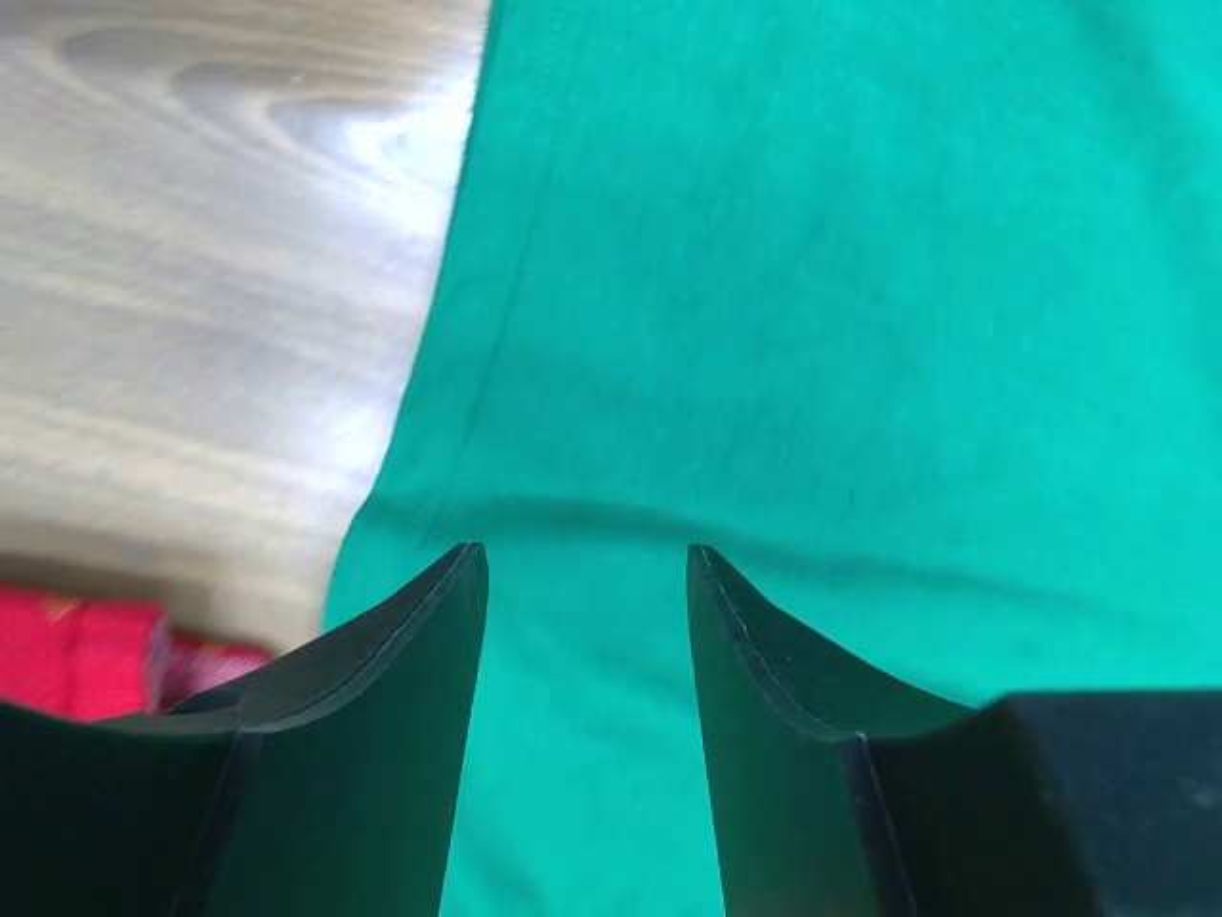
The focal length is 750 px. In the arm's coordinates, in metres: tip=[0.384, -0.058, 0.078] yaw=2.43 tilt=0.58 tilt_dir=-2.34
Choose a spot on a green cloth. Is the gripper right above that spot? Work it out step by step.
Green cloth: at (833, 291)
Spot straight below the gripper: (585, 465)
Gap right in the picture ~ 0.067 m
Gap up in the picture ~ 0.048 m
Picture right, in the arm's axes = (cos(yaw), sin(yaw)) = (cos(2.43), sin(2.43)) = (-0.757, 0.653)
Picture up, in the arm's axes = (-sin(yaw), cos(yaw)) = (-0.653, -0.757)
Move = gap right * picture right + gap up * picture up = 0.067 * (-0.757, 0.653) + 0.048 * (-0.653, -0.757) = (-0.082, 0.007) m
New position = tip + move = (0.384, -0.058) + (-0.082, 0.007) = (0.302, -0.051) m
Length of the move = sqrt((-0.082)**2 + 0.007**2) = 0.082 m
Lined up (within 0.02 m)? 0.082 >= 0.02, so no
